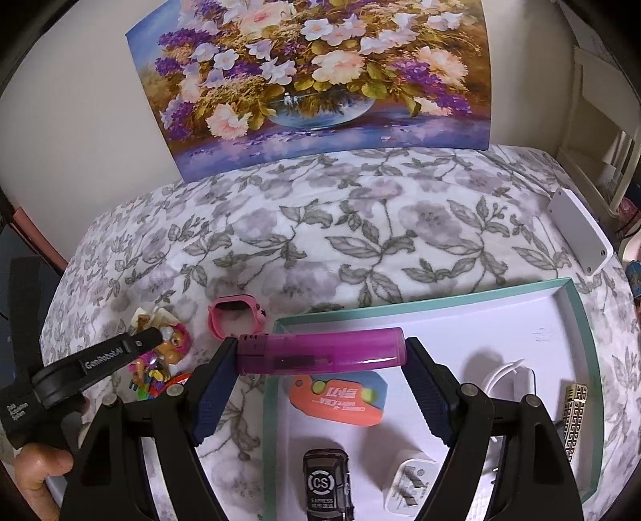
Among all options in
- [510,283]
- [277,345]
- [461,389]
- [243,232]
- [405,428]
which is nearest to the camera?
[461,389]

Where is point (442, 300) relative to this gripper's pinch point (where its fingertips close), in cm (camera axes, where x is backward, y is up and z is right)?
(-4.4, 1.7, 9.4)

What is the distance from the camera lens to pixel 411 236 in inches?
9.65

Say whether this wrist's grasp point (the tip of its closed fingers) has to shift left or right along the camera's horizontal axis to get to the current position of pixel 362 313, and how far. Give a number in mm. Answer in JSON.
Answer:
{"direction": "right", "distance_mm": 32}

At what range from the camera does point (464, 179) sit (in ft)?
0.910

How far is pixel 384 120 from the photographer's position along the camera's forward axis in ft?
1.030

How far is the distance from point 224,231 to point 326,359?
0.804 ft

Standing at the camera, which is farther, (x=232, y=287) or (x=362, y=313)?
(x=232, y=287)

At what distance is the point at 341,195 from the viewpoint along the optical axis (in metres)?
0.301

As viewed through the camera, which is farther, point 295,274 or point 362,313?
point 295,274

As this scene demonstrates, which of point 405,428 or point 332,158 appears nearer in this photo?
point 405,428

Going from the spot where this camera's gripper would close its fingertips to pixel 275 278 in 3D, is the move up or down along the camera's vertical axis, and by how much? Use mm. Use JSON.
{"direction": "up", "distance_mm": 33}

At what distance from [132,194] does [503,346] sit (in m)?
0.793

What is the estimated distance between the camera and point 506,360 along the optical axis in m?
0.154

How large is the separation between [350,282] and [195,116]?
39.3cm

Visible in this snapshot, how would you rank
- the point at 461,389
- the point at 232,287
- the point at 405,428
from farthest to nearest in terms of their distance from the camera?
the point at 232,287
the point at 405,428
the point at 461,389

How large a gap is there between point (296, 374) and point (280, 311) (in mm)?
129

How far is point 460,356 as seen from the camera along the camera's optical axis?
0.169m

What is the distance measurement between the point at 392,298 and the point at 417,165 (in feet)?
0.707

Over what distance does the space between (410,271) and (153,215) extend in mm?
477

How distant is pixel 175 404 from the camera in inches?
2.46

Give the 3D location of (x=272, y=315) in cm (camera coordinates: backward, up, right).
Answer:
(-23.0, -3.8, -4.5)

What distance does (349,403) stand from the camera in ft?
0.499

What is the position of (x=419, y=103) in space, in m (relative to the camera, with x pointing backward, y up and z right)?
(-0.280, 0.257, 0.149)

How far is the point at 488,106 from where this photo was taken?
0.812 feet

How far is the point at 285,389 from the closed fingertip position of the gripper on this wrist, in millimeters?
80

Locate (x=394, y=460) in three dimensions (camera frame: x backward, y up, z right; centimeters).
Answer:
(-13.8, -13.7, 5.5)
